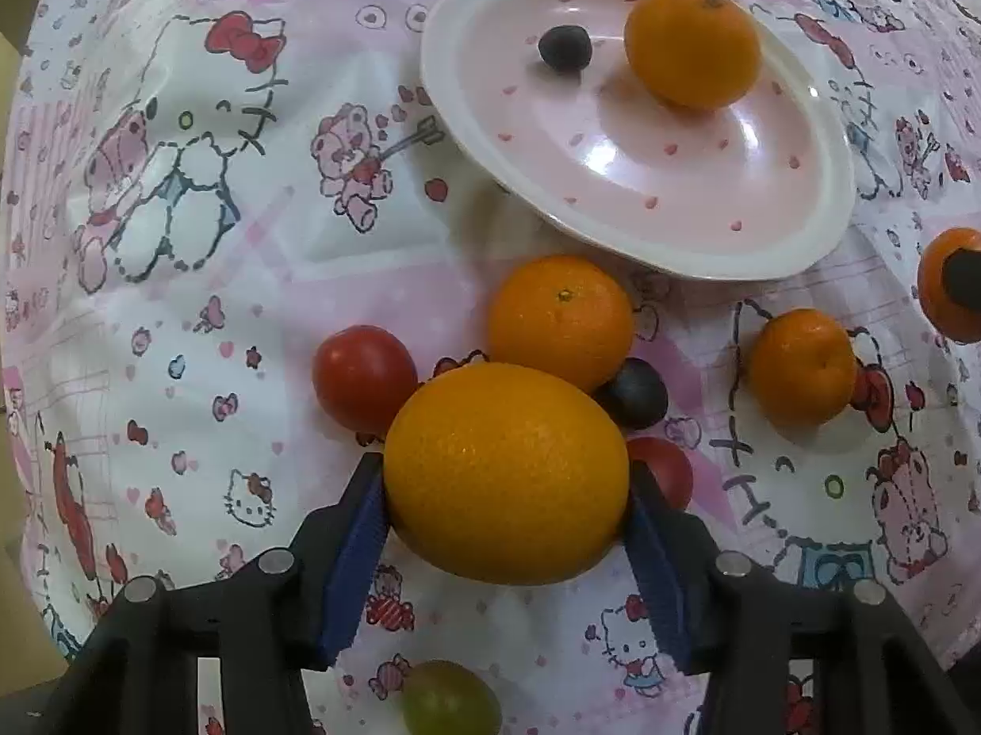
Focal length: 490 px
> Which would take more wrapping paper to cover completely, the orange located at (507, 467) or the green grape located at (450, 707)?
The orange.
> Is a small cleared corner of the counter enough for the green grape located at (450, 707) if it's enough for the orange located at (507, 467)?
Yes.
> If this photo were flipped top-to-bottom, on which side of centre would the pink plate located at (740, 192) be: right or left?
Right.
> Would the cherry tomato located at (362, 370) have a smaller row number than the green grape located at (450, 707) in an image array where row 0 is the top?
Yes.
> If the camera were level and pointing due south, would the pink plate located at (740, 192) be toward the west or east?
West.
